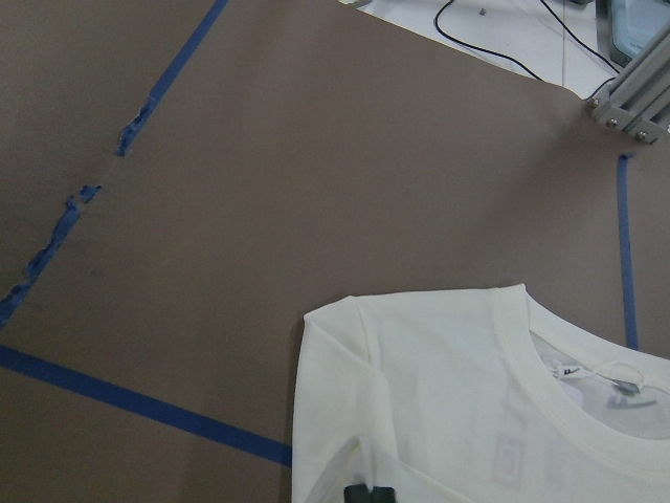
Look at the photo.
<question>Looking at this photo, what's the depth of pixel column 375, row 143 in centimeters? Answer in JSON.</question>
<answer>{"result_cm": 39.9}</answer>
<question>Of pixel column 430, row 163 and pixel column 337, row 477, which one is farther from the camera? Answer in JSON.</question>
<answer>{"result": "pixel column 430, row 163"}</answer>
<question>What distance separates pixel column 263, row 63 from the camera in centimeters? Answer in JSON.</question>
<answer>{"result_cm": 41.1}</answer>
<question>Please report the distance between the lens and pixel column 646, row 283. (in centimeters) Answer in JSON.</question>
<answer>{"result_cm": 39.5}</answer>
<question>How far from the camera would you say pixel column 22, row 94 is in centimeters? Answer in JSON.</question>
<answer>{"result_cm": 34.0}</answer>
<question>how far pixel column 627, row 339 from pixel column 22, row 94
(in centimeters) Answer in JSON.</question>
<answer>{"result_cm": 47.3}</answer>
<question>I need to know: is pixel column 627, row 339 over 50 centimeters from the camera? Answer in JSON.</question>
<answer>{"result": false}</answer>
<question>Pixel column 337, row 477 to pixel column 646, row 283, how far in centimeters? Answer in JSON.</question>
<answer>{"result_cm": 30.3}</answer>
